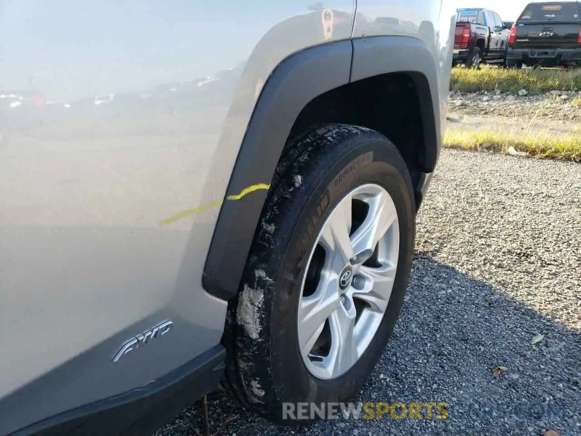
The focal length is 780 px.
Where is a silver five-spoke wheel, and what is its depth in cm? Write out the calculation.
Location: (348, 281)
Edge pixels: (320, 377), (376, 185)
Size in the image = sqrt((376 - 320)^2 + (377 - 185)^2) = 200 px
Real size ≈ 50.5 cm
Distance from the camera = focal length * real size / size in the image = 780 * 50.5 / 200 = 196.9 cm
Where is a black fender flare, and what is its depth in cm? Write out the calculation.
Location: (281, 120)
Edge pixels: (202, 284), (397, 36)
Size in the image = sqrt((397 - 202)^2 + (284 - 36)^2) = 315 px
Real size ≈ 65.0 cm
Distance from the camera = focal length * real size / size in the image = 780 * 65.0 / 315 = 161.0 cm
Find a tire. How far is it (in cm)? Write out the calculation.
Location: (288, 264)
Edge pixels: (263, 415), (356, 126)
Size in the image = sqrt((356 - 263)^2 + (415 - 126)^2) = 304 px
Real size ≈ 68.0 cm
Distance from the camera = focal length * real size / size in the image = 780 * 68.0 / 304 = 174.5 cm
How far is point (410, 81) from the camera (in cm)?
207.7
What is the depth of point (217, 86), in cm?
147.4
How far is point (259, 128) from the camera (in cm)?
155.4
